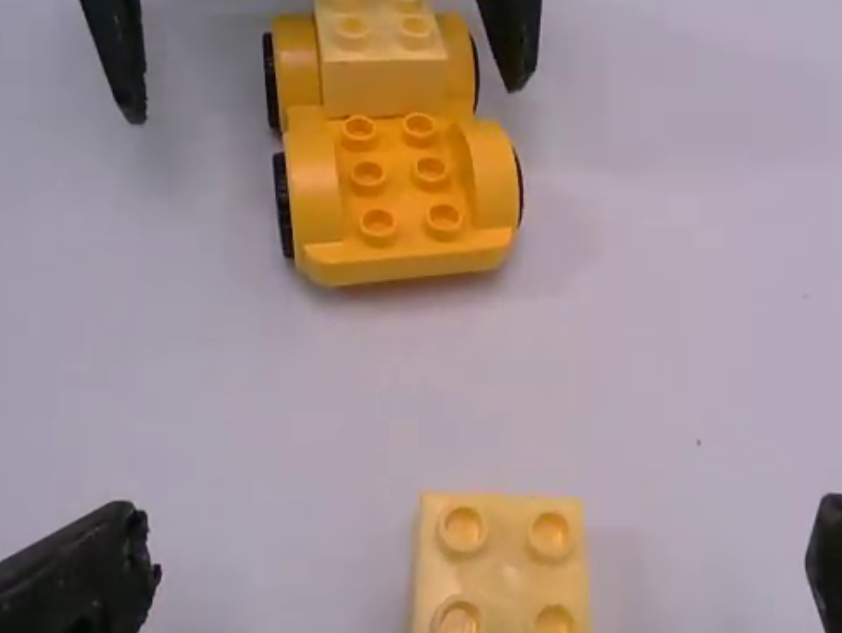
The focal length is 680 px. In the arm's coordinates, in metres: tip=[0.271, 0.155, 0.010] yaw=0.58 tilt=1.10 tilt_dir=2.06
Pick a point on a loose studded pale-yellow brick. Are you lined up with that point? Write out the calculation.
Loose studded pale-yellow brick: at (506, 602)
Spot straight below the gripper: (449, 594)
Error right in the picture ≈ 0.010 m
Error up in the picture ≈ -0.001 m
Picture right, in the arm's axes = (cos(yaw), sin(yaw)) = (cos(0.58), sin(0.58)) = (0.836, 0.548)
Picture up, in the arm's axes = (-sin(yaw), cos(yaw)) = (-0.548, 0.836)
Move = error right × picture right + error up × picture up = 0.010 × (0.836, 0.548) + (-0.001) × (-0.548, 0.836) = (0.009, 0.005) m
Goal = tip + move = (0.271, 0.155) + (0.009, 0.005) = (0.280, 0.160) m
Distance to move = √(0.009² + 0.005²) = 0.010 m
Lined up (within 0.02 m)? 0.010 < 0.02, so yes
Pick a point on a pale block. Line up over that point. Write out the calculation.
Pale block: at (383, 71)
Spot straight below the gripper: (449, 594)
Error right in the picture ≈ -0.022 m
Error up in the picture ≈ 0.120 m
Picture right, in the arm's axes = (cos(yaw), sin(yaw)) = (cos(0.58), sin(0.58)) = (0.836, 0.548)
Picture up, in the arm's axes = (-sin(yaw), cos(yaw)) = (-0.548, 0.836)
Move = error right × picture right + error up × picture up = -0.022 × (0.836, 0.548) + 0.120 × (-0.548, 0.836) = (-0.084, 0.088) m
Goal = tip + move = (0.271, 0.155) + (-0.084, 0.088) = (0.187, 0.243) m
Distance to move = √((-0.084)² + 0.088²) = 0.122 m
Lined up before the move (within 0.02 m)? 0.122 ≥ 0.02, so no
